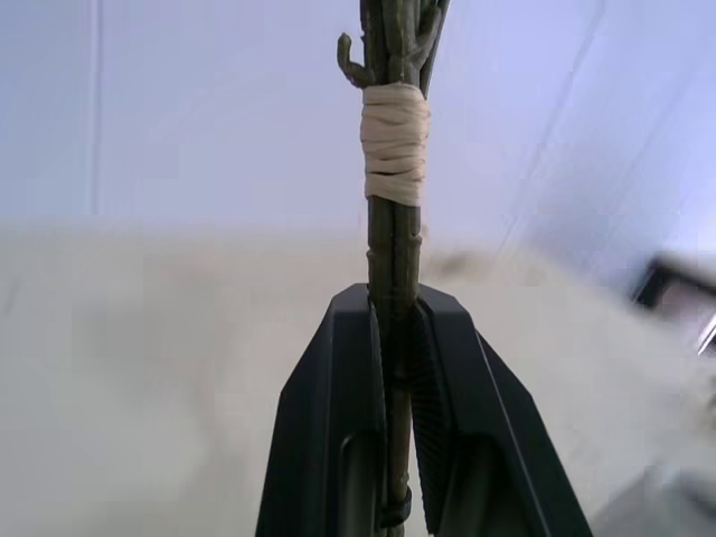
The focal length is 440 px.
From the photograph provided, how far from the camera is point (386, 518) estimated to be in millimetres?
93

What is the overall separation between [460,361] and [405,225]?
2.8 cm

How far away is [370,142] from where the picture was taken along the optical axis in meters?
0.08

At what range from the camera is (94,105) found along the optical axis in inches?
20.02

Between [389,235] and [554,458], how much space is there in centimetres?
4.6

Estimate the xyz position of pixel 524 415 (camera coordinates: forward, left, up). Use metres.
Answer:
(0.063, -0.024, -0.021)

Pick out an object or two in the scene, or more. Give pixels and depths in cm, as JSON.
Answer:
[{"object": "green stems", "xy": [395, 242], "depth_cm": 8.5}]

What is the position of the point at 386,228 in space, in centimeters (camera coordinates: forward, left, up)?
(8.4, -0.5, 0.8)

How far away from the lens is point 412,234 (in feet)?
0.28

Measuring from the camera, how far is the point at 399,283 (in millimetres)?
85

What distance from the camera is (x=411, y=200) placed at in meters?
0.08

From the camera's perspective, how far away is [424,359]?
7.3 centimetres

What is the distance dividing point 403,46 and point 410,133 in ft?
0.05

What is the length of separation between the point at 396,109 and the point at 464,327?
40 millimetres

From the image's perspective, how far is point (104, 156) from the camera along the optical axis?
53.7 centimetres
